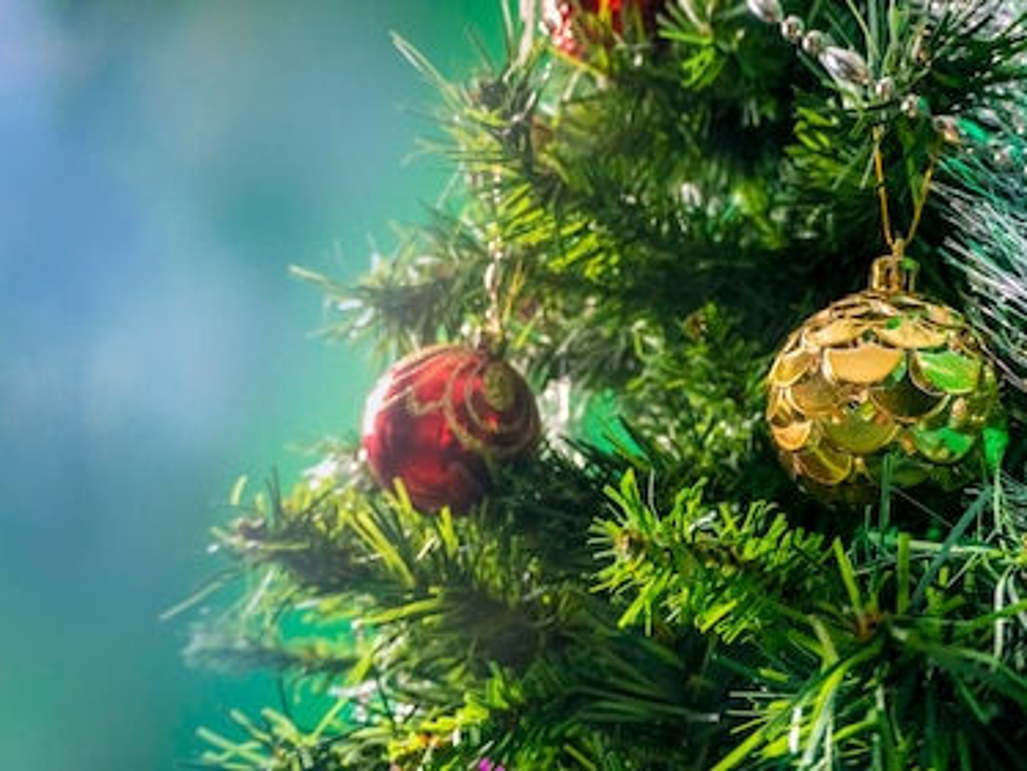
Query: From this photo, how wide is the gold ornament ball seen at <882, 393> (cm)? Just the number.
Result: 6
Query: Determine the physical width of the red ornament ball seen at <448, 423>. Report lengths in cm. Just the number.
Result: 6
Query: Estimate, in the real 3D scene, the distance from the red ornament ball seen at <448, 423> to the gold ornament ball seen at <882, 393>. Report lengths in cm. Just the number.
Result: 15
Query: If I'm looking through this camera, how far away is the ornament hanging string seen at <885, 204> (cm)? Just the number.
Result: 47
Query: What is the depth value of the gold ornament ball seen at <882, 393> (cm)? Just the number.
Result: 43
